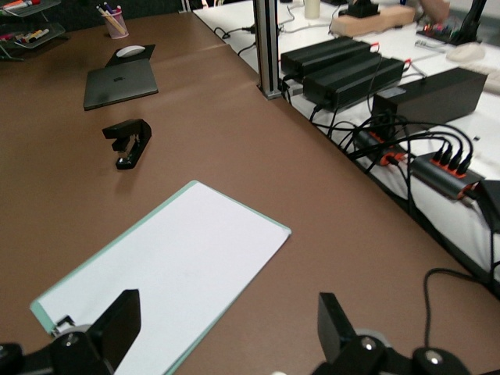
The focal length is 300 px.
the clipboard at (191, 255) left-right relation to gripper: Left
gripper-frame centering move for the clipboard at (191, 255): 0.07 m to the left; 0.07 m down
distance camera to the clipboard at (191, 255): 0.44 m
